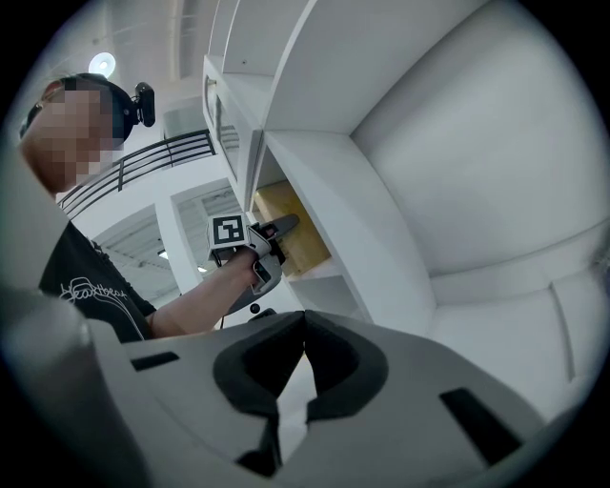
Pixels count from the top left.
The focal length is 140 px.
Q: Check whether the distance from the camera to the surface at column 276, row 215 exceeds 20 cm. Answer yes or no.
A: Yes.
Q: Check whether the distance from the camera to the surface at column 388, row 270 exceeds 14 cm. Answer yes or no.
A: Yes.
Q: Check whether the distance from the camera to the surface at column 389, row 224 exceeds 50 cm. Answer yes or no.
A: No.
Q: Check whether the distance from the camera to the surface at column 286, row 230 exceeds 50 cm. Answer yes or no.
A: No.
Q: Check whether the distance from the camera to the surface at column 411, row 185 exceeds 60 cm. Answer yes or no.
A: No.
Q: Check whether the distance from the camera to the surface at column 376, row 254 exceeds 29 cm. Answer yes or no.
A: No.
